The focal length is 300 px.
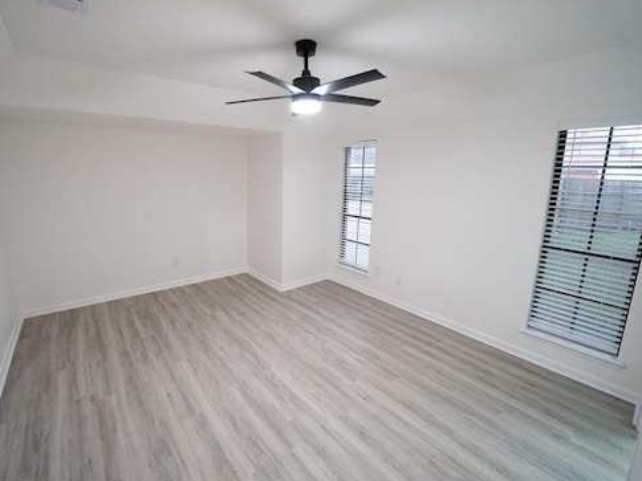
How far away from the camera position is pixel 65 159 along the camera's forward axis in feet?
10.6

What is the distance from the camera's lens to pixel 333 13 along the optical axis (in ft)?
5.77

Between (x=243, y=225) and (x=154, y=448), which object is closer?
(x=154, y=448)

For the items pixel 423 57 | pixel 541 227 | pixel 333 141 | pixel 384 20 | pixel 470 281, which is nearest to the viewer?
pixel 384 20

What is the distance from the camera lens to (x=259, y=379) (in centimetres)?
263

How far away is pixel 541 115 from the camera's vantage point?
2.92 m

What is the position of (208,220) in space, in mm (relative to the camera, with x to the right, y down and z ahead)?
(-1893, -341, 4674)

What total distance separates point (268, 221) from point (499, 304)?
3146mm

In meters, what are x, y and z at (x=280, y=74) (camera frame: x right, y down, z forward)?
(-0.41, -1.59, 2.73)

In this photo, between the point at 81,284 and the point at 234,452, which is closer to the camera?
the point at 234,452

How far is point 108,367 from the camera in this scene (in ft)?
8.40

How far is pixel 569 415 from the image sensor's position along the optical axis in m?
2.60

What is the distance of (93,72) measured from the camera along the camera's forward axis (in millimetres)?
2358

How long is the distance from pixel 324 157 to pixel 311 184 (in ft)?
1.71

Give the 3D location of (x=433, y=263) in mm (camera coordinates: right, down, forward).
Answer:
(1334, 262, 3915)

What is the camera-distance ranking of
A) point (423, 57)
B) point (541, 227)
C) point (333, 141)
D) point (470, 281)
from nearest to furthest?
point (423, 57)
point (541, 227)
point (470, 281)
point (333, 141)

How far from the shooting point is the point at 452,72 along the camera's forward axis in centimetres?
276

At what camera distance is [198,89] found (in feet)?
9.74

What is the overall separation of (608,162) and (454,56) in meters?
1.56

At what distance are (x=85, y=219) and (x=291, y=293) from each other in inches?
119

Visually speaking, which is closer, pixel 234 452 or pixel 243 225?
pixel 234 452

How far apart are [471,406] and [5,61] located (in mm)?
4554

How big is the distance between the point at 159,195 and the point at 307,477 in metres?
3.81
